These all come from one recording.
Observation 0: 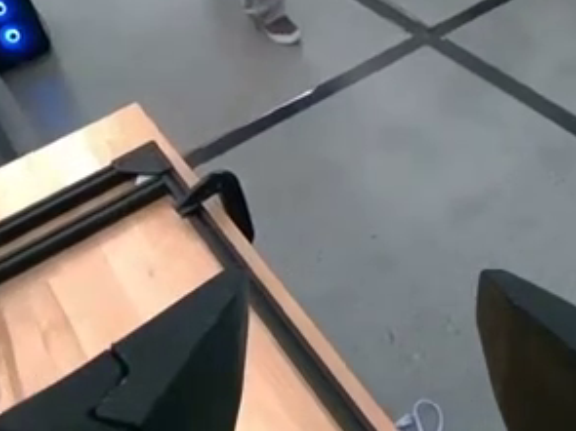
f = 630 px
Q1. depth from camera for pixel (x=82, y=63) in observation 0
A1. 2.52 m

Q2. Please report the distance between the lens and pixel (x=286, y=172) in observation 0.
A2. 1.97 m

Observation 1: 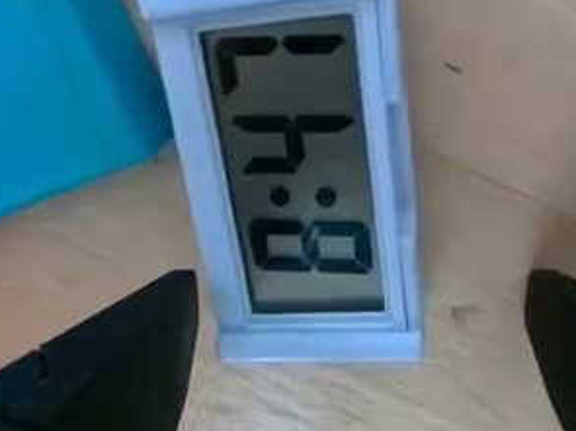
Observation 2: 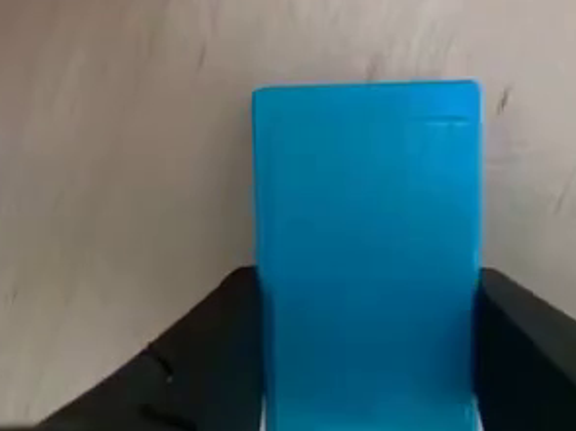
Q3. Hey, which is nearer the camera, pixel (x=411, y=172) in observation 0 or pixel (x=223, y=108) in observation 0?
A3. pixel (x=411, y=172) in observation 0

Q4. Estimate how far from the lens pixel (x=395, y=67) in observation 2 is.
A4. 0.11 m

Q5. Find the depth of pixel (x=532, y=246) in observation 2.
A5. 0.11 m

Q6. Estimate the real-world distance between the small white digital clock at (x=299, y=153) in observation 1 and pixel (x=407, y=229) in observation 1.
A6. 0.02 m

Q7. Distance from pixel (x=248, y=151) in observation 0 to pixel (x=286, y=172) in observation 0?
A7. 0.16 m

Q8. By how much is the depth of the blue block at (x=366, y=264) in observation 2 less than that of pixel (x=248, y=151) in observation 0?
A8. 1.96 m

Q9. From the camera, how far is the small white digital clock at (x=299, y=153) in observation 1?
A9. 0.10 m

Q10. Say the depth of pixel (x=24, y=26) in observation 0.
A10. 2.48 m

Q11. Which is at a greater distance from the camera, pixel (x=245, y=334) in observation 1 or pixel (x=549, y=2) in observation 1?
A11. pixel (x=245, y=334) in observation 1

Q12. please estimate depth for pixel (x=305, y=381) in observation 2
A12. 0.10 m

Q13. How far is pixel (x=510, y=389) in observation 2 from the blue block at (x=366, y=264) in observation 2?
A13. 0.03 m

